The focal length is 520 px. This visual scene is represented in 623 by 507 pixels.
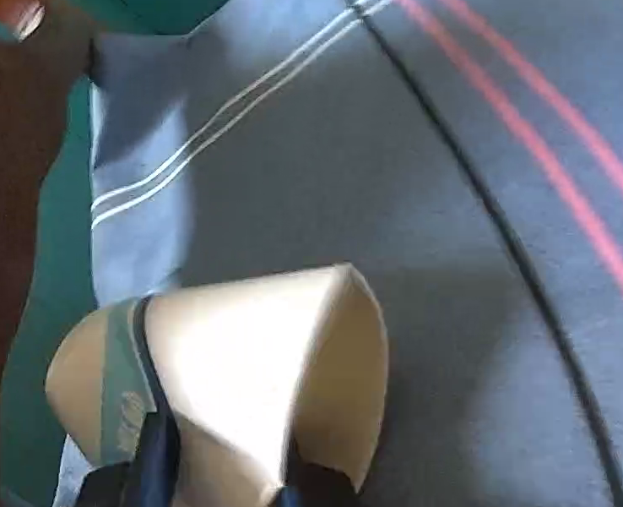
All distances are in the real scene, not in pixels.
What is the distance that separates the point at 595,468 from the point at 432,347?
4.8 centimetres

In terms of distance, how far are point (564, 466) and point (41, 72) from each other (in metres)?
0.26

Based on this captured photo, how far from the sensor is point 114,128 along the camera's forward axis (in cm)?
28.7

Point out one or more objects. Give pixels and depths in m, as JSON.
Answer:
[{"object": "blue striped cloth", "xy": [574, 179], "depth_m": 0.114}, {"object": "cream paper cup", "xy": [236, 382], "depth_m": 0.101}]

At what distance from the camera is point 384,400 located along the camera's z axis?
115 mm

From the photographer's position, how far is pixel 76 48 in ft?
0.87

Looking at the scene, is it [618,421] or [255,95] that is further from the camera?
[255,95]

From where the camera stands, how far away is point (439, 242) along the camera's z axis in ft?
0.43

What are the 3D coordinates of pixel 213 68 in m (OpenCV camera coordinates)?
(-0.051, -0.103, 0.272)

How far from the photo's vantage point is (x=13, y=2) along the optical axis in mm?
264

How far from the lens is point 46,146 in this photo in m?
0.20

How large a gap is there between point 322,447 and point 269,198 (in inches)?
3.84

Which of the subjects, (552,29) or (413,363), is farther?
(552,29)

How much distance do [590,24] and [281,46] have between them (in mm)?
147

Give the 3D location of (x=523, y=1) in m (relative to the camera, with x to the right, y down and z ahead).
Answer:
(0.075, -0.085, 0.152)

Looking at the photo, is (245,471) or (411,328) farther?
(411,328)

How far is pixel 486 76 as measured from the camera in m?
0.15

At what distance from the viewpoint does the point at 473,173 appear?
0.441 feet
